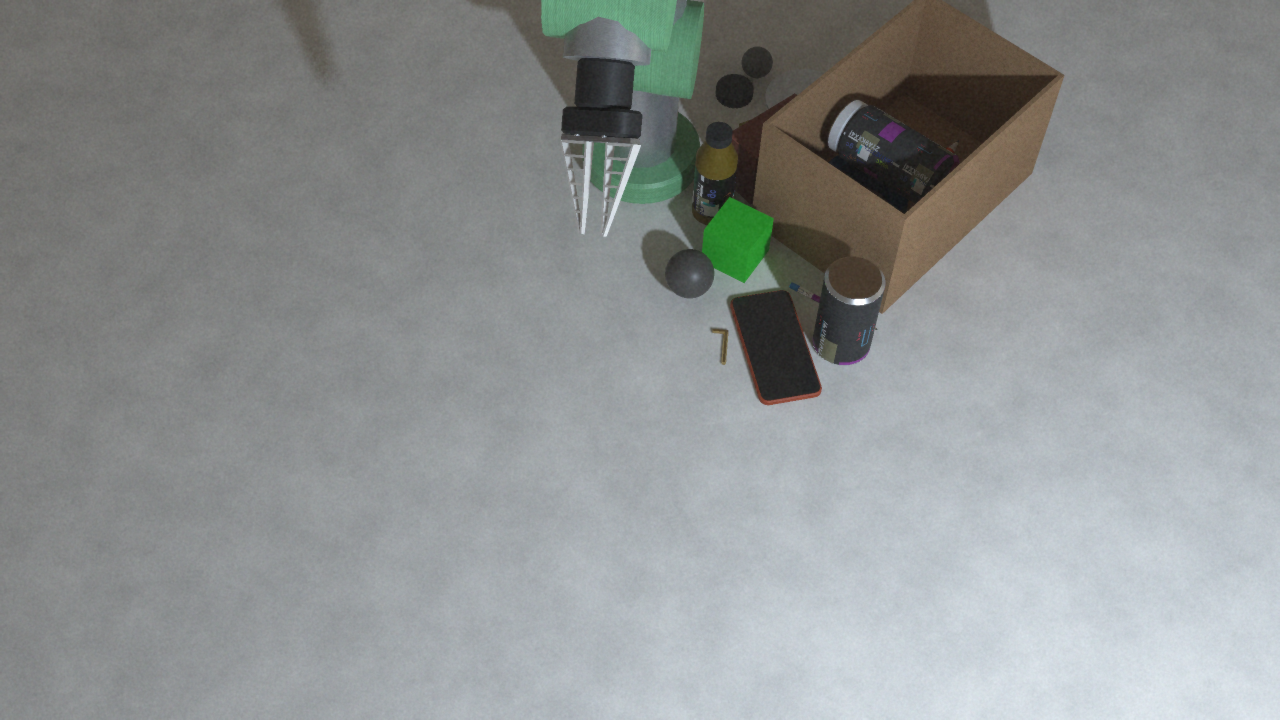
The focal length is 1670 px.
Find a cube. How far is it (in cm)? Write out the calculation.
Position in the image: (737, 239)
Endpoints: (721, 270), (752, 208)
Apparent size = √((752 - 721)² + (270 - 208)²) = 69 px
True size ≈ 8.0 cm
Depth = focal length × true size / apparent size = 1670 × 8.0 / 69 = 193.6 cm
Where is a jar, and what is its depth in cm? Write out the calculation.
Position in the image: (890, 150)
Endpoints: (835, 119), (939, 181)
Apparent size = √((939 - 835)² + (181 - 119)²) = 121 px
True size ≈ 14.6 cm
Depth = focal length × true size / apparent size = 1670 × 14.6 / 121 = 201.5 cm
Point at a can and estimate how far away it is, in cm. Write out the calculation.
Position in the image: (848, 310)
Endpoints: (819, 305), (877, 316)
Apparent size = √((877 - 819)² + (316 - 305)²) = 59 px
True size ≈ 6.4 cm
Depth = focal length × true size / apparent size = 1670 × 6.4 / 59 = 181.2 cm
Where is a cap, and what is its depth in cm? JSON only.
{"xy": [734, 91], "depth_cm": 210.9}
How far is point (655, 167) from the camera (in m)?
2.00
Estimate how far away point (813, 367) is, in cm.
187.5
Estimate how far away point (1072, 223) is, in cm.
201.7
